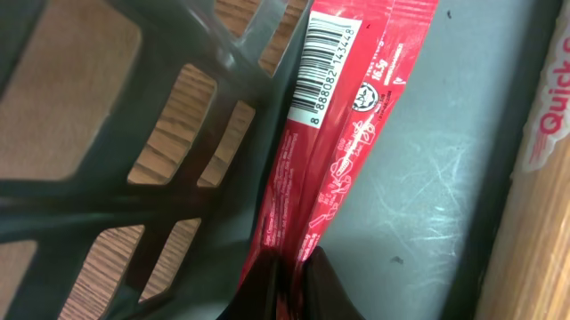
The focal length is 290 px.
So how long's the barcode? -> Roughly 1.4 in
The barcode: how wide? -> Roughly 0.5 in
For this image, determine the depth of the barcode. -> Roughly 3.6 in
